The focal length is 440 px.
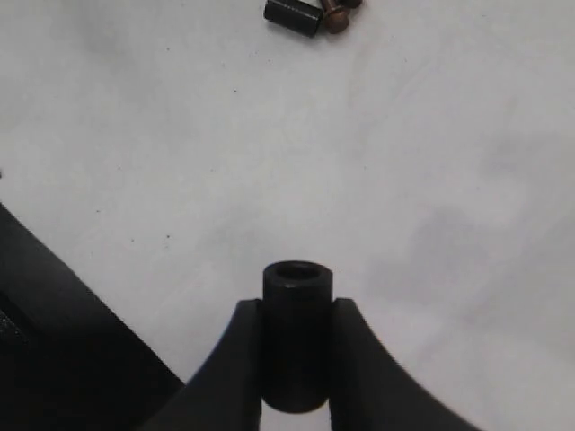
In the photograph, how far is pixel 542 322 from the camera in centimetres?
29.2

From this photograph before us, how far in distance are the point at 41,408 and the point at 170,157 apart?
18.3 cm

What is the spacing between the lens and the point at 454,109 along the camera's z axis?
290mm

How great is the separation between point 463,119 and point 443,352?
0.153 metres

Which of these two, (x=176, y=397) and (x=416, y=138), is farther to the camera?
(x=416, y=138)

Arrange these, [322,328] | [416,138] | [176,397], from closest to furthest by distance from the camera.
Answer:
[176,397], [322,328], [416,138]

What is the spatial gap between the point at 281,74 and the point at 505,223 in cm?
17.5

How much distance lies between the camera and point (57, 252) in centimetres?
29.4

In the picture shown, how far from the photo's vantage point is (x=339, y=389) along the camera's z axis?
0.083 meters

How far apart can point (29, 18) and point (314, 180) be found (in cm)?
21.4

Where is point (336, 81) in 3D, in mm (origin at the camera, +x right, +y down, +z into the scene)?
(29, -76, 290)

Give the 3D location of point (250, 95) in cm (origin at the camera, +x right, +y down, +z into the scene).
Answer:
(-2.8, -6.6, 29.1)

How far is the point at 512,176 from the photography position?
0.953 feet

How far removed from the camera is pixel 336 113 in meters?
0.291

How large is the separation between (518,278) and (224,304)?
0.194m

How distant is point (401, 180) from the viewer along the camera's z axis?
29.1 centimetres

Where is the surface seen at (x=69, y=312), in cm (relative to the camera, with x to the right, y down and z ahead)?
(-14.5, 7.5, 29.1)

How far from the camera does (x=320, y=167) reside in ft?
0.957

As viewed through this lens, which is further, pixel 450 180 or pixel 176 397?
pixel 450 180

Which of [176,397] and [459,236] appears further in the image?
[459,236]

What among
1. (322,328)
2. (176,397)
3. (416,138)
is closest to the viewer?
(176,397)

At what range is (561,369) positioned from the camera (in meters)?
0.293

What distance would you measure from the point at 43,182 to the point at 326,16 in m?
0.212
